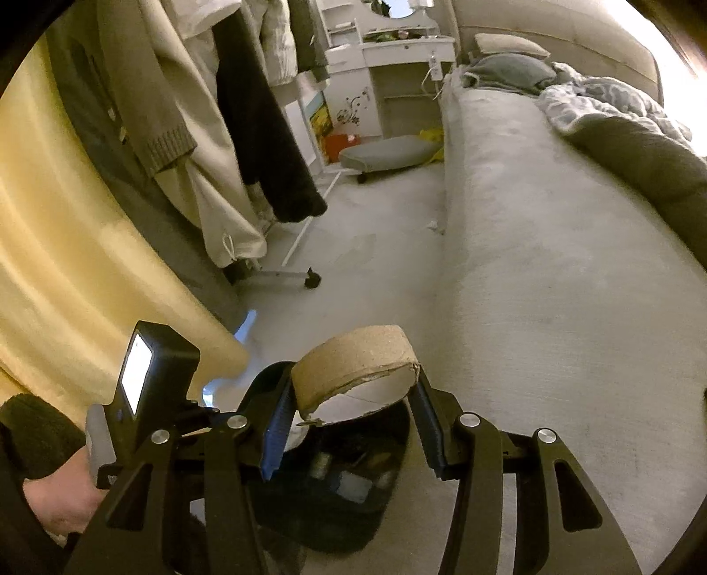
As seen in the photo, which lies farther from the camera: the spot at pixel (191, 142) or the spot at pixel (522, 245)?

the spot at pixel (191, 142)

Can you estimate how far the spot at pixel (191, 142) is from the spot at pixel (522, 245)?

approx. 43.0 centimeters

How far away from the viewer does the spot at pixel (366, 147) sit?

approx. 118.4 centimeters

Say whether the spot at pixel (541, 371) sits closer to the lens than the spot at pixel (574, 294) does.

yes

